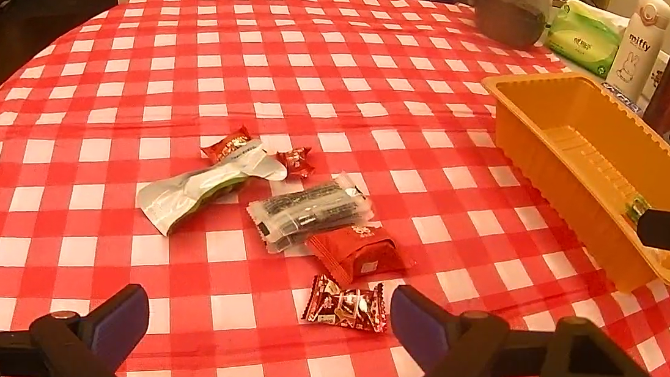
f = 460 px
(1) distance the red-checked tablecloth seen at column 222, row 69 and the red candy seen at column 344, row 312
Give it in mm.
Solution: 326 millimetres.
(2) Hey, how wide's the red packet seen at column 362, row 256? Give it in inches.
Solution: 1.3 inches.
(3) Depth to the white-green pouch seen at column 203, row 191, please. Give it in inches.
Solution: 13.0 inches.
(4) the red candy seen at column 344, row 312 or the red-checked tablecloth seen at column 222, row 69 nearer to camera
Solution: The red candy.
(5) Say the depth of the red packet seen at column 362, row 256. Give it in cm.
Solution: 29.9 centimetres.
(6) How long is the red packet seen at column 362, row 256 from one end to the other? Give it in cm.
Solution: 5.6 centimetres.
